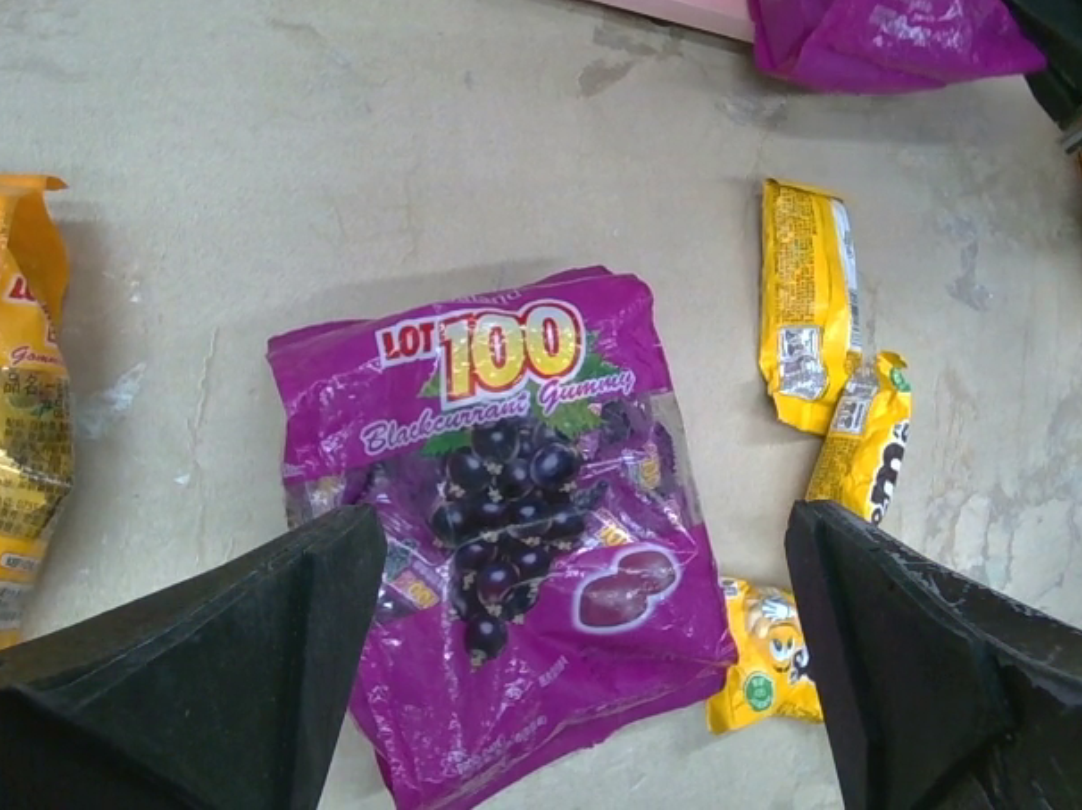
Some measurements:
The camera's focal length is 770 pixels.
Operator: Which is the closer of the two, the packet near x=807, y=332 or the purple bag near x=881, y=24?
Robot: The purple bag
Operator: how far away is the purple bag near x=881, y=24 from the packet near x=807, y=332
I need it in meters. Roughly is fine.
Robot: 0.14 m
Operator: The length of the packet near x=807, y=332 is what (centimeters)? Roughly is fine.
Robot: 12 cm
